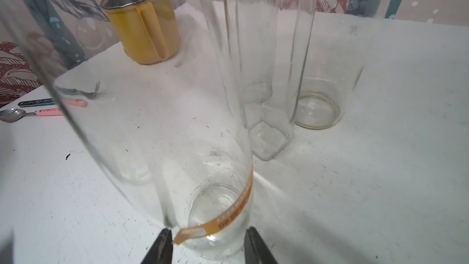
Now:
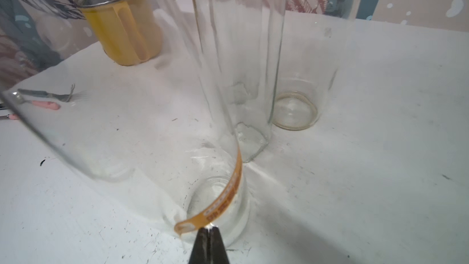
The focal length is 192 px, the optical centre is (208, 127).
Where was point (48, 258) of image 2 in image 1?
[76, 246]
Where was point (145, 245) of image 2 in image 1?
hidden
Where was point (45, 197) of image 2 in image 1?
[71, 189]
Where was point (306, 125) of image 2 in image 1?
[328, 125]
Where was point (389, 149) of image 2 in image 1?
[417, 150]
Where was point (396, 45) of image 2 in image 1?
[422, 44]
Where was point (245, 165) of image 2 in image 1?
[266, 163]
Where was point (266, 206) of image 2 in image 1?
[289, 204]
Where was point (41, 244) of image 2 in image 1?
[69, 233]
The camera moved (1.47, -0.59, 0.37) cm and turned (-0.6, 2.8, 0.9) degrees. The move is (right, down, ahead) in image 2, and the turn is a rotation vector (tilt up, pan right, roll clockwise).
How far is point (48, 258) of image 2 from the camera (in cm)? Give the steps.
In image 1: (76, 246)
Lens distortion: small, but non-square pixels can throw off triangulation
Estimated depth ≈ 20.6 cm
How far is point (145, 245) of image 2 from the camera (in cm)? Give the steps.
In image 1: hidden, so can't triangulate
Estimated depth ≈ 19.8 cm
